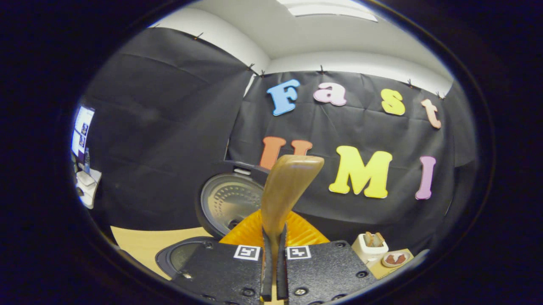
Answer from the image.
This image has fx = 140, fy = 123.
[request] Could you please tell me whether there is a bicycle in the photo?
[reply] No, there isn't.
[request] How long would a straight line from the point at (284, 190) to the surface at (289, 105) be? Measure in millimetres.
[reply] A string stretched from the point at (284, 190) to the surface at (289, 105) would measure 928 millimetres.
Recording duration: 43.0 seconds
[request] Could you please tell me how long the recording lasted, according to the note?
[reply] The recording lasted 43.0 seconds.
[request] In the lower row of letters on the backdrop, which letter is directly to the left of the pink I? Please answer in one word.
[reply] M
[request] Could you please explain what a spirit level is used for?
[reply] A spirit level is used to check whether a surface is perfectly horizontal or vertical.
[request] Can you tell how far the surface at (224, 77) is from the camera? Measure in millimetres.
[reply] Looking through the camera, the surface at (224, 77) is about 835 millimetres away.
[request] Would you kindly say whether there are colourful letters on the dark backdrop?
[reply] Yes, there are.
